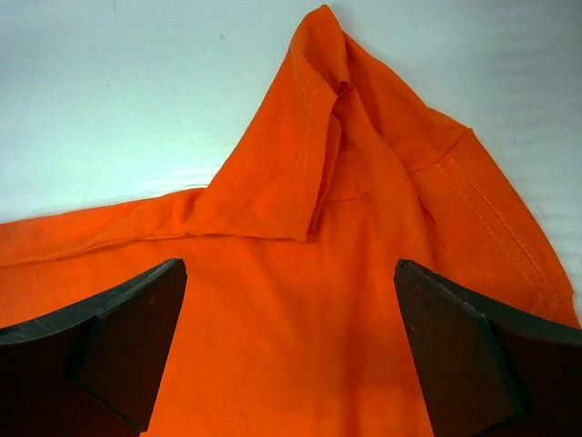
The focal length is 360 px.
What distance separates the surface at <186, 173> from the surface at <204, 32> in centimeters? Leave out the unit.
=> 11.0
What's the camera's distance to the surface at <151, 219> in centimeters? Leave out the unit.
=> 26.4
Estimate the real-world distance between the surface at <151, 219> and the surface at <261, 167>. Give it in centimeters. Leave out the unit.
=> 9.1
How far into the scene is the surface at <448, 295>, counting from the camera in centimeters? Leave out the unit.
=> 9.8
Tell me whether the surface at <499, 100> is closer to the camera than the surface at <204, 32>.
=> Yep.
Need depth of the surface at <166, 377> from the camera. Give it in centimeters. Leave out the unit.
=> 25.1
